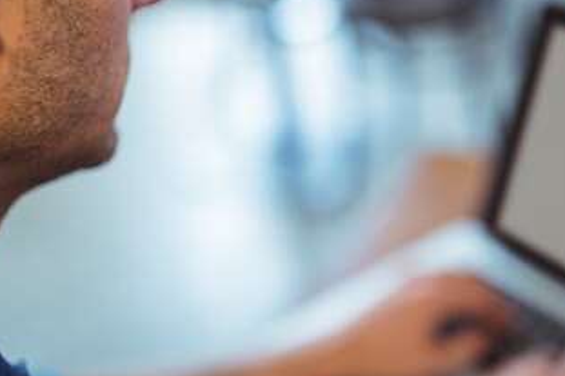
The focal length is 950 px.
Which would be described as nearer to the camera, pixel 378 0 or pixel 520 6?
pixel 378 0

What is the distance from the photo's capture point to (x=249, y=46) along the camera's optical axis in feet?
11.7

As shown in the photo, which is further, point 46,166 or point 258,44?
point 258,44

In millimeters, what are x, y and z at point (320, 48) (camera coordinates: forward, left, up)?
(3469, -140, 508)

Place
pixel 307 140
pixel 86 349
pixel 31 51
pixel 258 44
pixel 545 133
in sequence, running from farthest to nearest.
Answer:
1. pixel 258 44
2. pixel 307 140
3. pixel 86 349
4. pixel 545 133
5. pixel 31 51

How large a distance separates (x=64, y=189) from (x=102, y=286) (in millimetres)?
546

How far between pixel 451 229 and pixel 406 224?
8 cm

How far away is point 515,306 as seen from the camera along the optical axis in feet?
3.13

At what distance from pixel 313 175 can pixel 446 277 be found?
1.81 meters

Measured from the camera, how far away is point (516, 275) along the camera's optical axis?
100cm

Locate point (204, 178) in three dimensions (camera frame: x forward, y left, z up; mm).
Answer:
(2833, 229, 27)

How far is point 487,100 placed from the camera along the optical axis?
119 inches

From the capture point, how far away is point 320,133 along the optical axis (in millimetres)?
2962

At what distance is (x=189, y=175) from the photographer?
9.39ft

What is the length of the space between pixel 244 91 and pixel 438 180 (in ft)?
6.99

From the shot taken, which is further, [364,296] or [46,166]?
[364,296]

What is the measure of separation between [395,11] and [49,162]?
75.0 inches

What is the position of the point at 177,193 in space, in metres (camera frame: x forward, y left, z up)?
(2.78, 0.30, -0.02)

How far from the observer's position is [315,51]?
11.3ft

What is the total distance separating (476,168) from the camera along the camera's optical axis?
1.24 metres

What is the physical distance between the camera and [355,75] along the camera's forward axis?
10.7 ft

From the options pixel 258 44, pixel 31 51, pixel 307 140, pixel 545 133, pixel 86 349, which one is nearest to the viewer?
pixel 31 51

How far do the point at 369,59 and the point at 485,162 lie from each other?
84.9 inches
